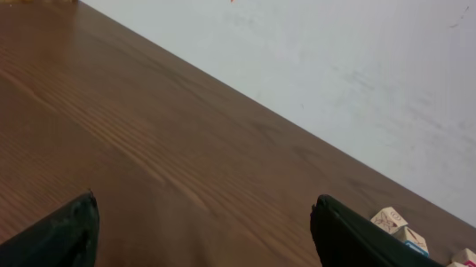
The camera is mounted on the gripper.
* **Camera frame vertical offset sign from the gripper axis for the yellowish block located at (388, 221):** Down.
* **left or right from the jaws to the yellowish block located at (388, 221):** Right.
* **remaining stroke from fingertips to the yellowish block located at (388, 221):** 23.2 cm.
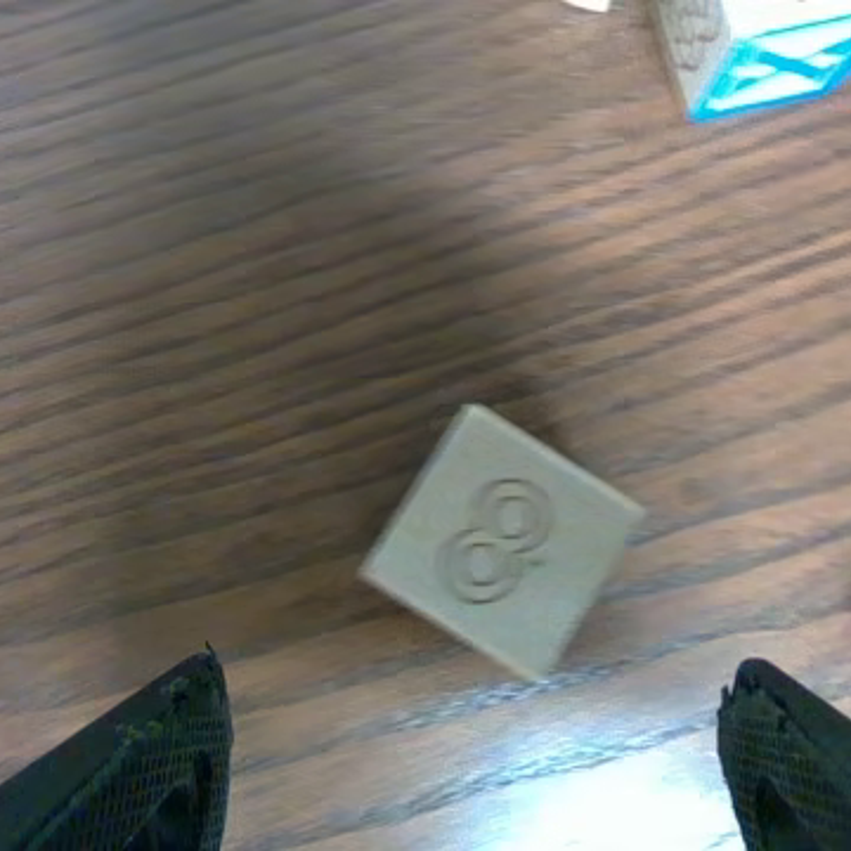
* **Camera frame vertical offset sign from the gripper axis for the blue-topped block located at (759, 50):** Up.
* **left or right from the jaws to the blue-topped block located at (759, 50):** Right.
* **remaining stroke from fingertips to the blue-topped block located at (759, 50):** 7.5 cm.
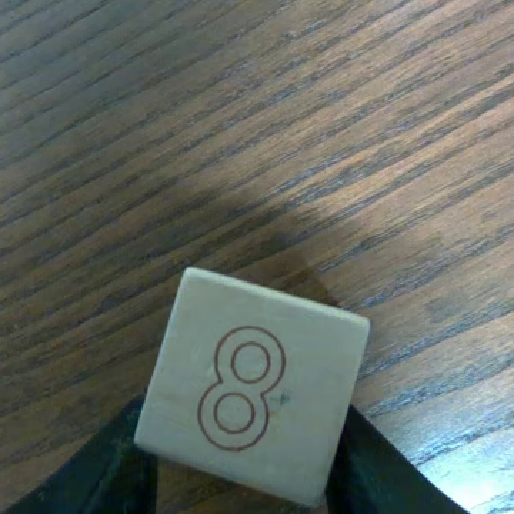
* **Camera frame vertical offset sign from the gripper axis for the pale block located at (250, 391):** Up.
